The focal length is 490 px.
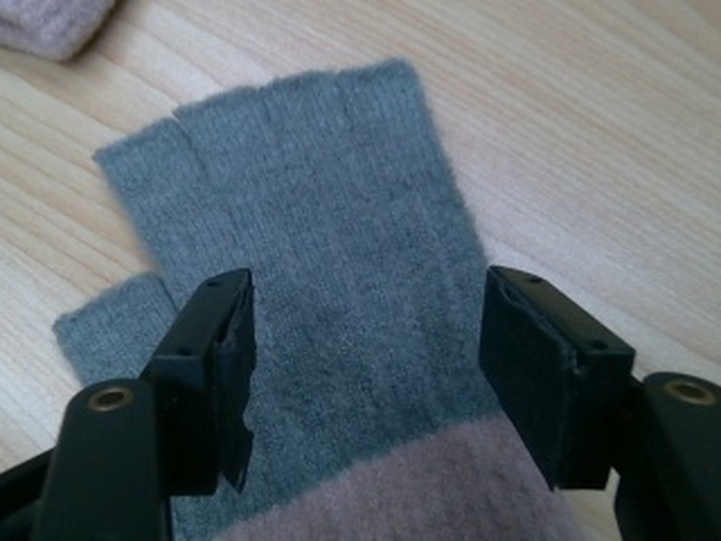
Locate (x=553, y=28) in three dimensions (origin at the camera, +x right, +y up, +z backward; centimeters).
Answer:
(6.0, 7.6, -15.8)

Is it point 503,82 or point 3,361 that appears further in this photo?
point 503,82

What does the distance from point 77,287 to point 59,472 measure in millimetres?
93

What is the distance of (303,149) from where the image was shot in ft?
0.44

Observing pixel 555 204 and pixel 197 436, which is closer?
pixel 197 436

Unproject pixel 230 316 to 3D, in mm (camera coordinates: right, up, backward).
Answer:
(-22, -8, -82)

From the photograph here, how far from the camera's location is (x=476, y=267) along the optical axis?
113 mm

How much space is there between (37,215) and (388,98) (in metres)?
0.11

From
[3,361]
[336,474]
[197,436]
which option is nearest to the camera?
[197,436]

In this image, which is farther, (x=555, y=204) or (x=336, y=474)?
(x=555, y=204)

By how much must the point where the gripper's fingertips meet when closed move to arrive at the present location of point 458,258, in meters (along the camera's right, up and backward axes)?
(0.021, 0.009, 0.000)

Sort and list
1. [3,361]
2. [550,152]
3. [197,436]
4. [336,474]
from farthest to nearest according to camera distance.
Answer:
[550,152]
[3,361]
[336,474]
[197,436]

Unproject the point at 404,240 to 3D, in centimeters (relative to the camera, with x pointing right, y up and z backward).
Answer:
(1.0, 0.7, -11.4)

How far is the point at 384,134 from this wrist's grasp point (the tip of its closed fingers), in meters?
0.05

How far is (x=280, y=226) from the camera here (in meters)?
0.11

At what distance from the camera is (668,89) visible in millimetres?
154

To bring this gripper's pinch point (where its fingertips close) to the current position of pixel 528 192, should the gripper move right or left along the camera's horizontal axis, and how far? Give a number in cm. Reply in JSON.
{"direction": "right", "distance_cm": 4.6}

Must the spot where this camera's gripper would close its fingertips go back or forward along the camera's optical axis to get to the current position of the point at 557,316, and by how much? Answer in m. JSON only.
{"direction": "back", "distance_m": 0.035}

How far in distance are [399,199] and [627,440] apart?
8.0cm

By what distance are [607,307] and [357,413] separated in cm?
7.9

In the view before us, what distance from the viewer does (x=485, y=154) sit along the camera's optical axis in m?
0.14

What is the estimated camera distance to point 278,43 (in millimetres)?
152

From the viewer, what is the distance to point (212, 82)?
14.7cm

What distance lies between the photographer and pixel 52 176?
0.448 ft

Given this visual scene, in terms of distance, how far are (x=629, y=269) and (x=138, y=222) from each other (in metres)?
0.13

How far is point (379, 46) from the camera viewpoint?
0.501ft

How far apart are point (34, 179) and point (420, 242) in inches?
4.44
